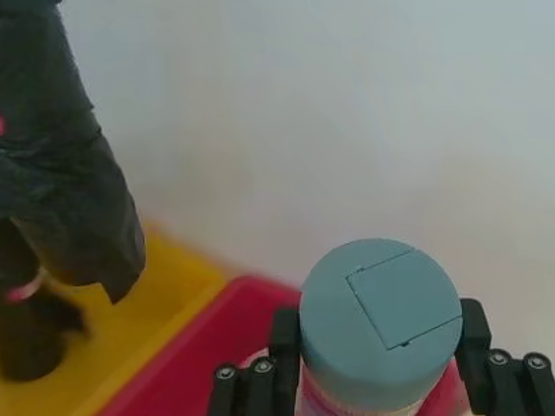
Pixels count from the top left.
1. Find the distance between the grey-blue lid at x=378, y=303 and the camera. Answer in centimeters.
15.1
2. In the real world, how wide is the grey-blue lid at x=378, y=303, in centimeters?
4.5
